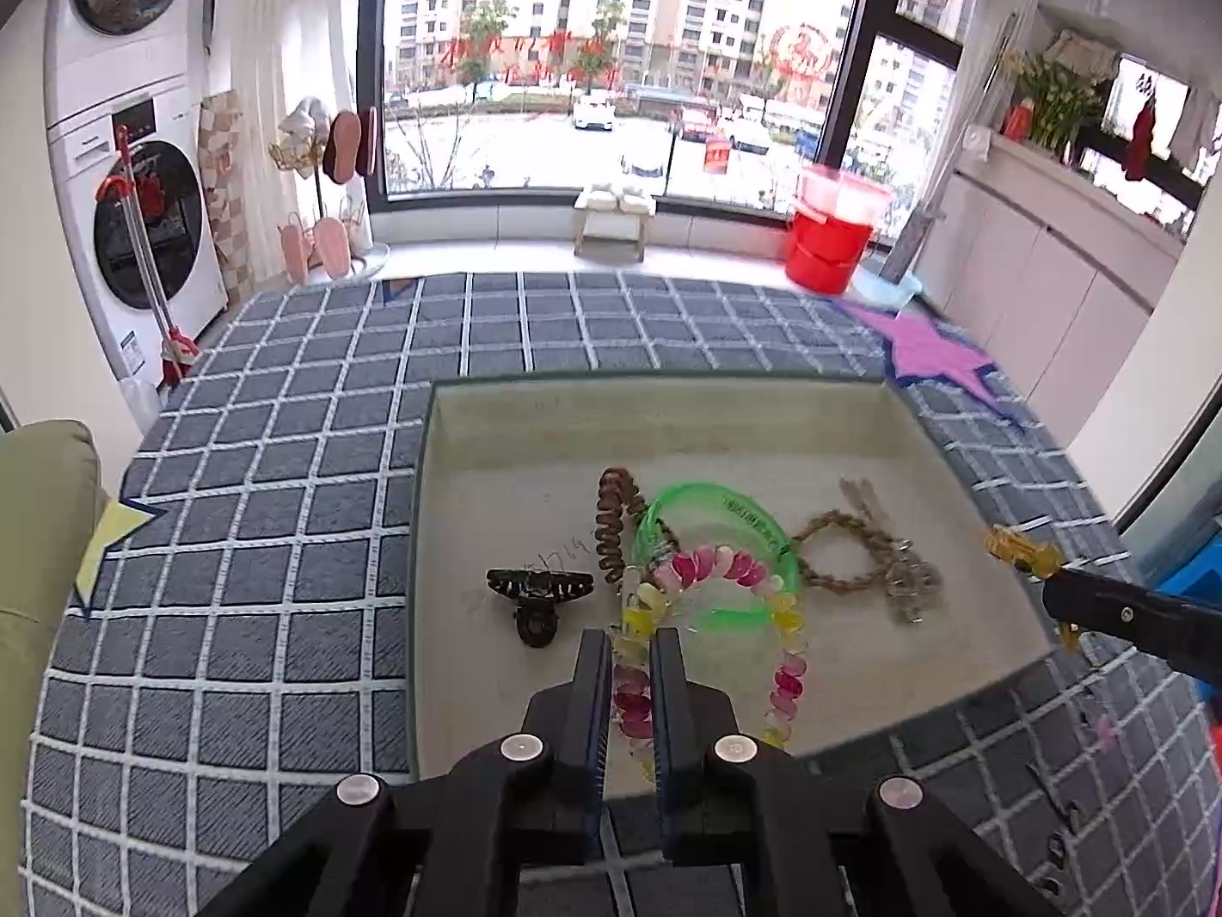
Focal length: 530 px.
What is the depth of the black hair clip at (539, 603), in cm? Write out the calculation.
Physical size ≈ 3.1 cm
Edge pixels: (539, 569), (539, 648)
Size in pixels = 648 - 569 = 79 px
Distance from the camera = focal length * physical size / size in pixels = 530 * 3.1 / 79 = 20.8 cm
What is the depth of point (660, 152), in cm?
166.1
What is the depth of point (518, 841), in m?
0.066
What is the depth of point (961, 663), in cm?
22.2
